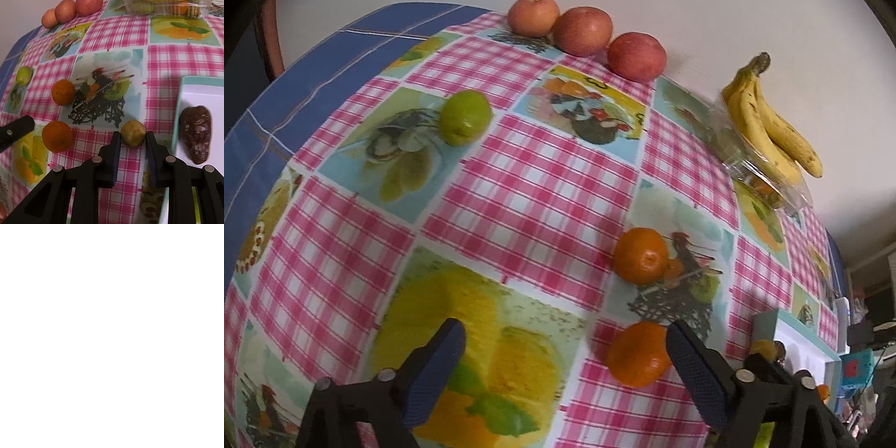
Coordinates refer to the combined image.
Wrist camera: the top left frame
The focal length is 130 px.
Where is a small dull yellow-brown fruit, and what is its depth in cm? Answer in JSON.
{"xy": [133, 133], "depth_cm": 11.3}
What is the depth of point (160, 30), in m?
0.191
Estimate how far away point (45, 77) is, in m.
0.214
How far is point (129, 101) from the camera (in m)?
0.157
